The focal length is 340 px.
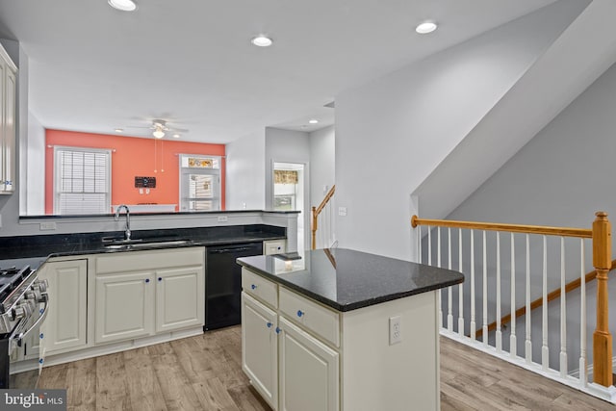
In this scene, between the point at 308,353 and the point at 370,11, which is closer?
the point at 308,353

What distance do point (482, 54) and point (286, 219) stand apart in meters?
2.46

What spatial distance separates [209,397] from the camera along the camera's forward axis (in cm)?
224

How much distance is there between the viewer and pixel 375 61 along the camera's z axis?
3.19 meters

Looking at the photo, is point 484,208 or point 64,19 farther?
point 484,208

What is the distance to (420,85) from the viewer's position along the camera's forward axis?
3.19 metres

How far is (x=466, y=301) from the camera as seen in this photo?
4.58 meters

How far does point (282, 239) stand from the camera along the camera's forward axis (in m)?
3.80

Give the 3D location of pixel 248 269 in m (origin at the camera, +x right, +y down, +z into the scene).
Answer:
(-0.38, 0.41, 2.17)

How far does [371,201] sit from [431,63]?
4.82ft

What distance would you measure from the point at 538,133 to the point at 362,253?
2.44m

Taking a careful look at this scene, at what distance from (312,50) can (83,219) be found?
8.68 feet

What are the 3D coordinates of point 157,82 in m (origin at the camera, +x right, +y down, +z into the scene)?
(-1.67, -1.37, 3.77)

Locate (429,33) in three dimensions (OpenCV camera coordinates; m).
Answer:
(0.96, -1.35, 2.67)

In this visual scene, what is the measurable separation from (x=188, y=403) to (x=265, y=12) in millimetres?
2666

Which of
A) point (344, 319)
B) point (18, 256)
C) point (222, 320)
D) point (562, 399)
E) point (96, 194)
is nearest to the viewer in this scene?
point (344, 319)

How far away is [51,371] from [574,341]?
4964 mm

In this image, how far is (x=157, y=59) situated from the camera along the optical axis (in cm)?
315

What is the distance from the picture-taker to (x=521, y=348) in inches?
164

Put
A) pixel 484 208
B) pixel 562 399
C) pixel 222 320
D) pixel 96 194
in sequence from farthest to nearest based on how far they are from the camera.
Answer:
1. pixel 96 194
2. pixel 484 208
3. pixel 222 320
4. pixel 562 399

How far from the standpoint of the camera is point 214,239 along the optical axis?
365 centimetres

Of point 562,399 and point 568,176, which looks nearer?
point 562,399

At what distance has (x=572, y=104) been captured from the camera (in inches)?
126
